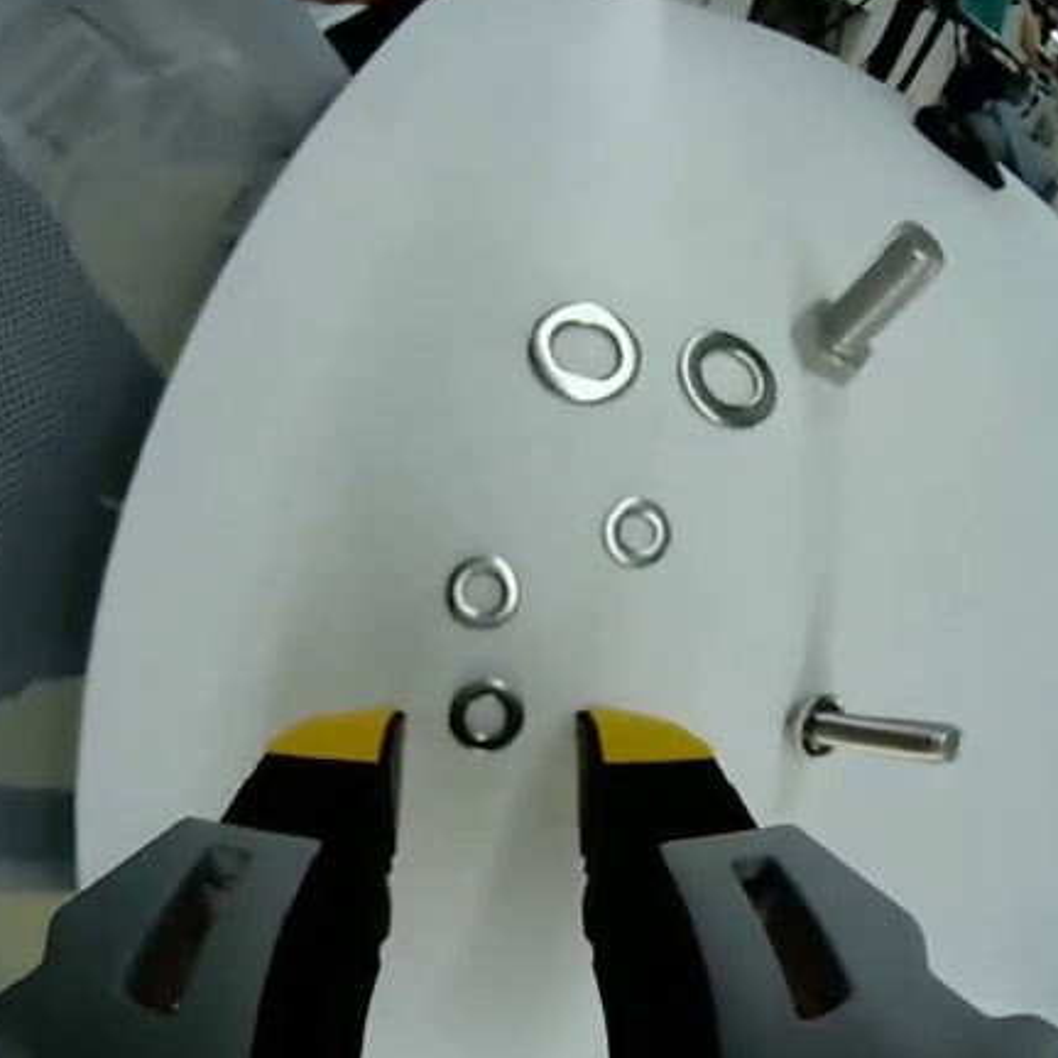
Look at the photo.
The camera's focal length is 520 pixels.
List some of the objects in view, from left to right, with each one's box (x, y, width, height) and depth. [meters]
metal washer: [448, 556, 71, 73], 0.138 m
metal washer: [529, 301, 113, 103], 0.152 m
metal washer: [602, 497, 69, 71], 0.138 m
metal washer: [678, 331, 98, 98], 0.157 m
silver metal bolt: [794, 223, 151, 162], 0.143 m

